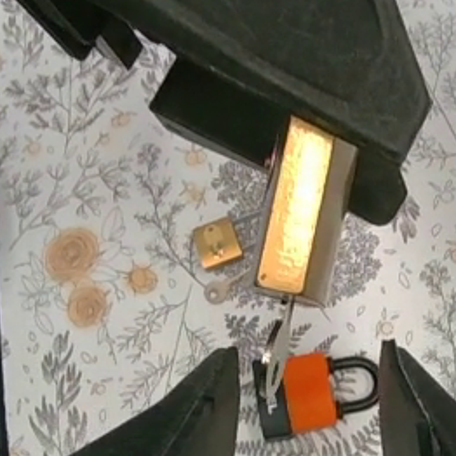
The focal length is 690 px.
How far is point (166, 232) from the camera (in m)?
0.45
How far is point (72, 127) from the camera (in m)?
0.50
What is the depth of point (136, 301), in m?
0.44
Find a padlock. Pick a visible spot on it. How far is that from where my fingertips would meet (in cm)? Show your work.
Where the fingertips would meet: at (309, 362), depth ≈ 14.9 cm
Padlock: at (305, 406), depth ≈ 37.5 cm
Forward = object depth − fingertip depth = 37.5 − 14.9 = 22.6 cm
Right of the fingertips ≈ -0.4 cm
Down from the fingertips ≈ 5.3 cm
Straight-line distance = √(forward² + right² + down²) = √(22.6² + (-0.4)² + 5.3²) = 23.2 cm
